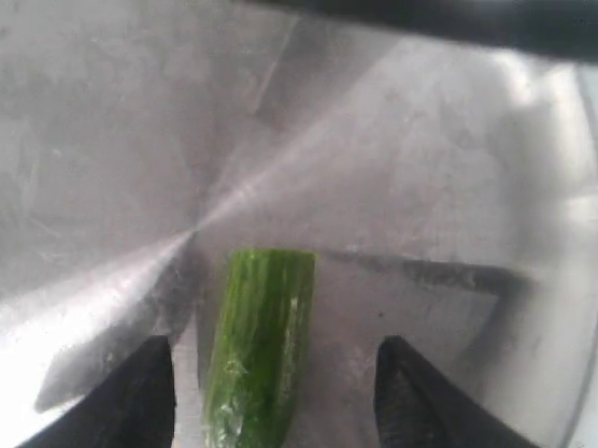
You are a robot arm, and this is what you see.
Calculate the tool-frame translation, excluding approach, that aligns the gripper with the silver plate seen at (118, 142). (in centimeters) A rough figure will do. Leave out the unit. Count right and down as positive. (-5, -4)
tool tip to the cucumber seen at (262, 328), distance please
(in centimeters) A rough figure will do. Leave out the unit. 2
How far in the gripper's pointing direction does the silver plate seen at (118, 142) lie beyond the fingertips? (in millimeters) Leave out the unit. 56
